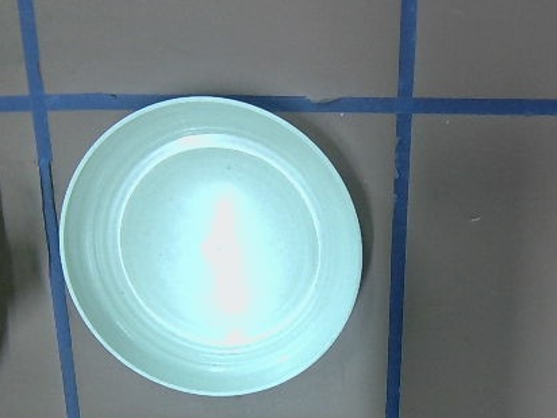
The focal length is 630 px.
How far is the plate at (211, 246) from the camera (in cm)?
41.2
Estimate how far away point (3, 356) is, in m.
0.462
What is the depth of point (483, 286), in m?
0.441
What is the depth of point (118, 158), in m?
0.403
